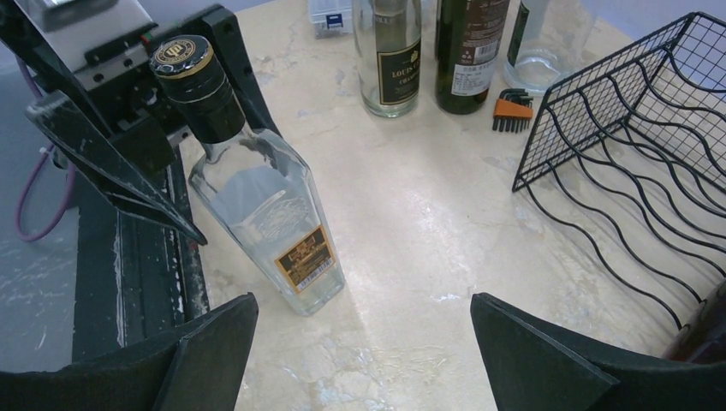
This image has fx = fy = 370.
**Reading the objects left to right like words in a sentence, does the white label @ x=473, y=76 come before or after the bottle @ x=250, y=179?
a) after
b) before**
a

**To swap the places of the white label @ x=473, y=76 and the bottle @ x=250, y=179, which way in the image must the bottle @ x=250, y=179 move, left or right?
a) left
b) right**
b

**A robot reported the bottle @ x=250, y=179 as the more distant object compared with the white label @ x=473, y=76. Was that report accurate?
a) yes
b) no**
b

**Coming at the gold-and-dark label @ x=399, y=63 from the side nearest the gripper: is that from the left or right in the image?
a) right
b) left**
b

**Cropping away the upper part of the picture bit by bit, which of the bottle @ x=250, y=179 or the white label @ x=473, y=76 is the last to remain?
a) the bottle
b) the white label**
a

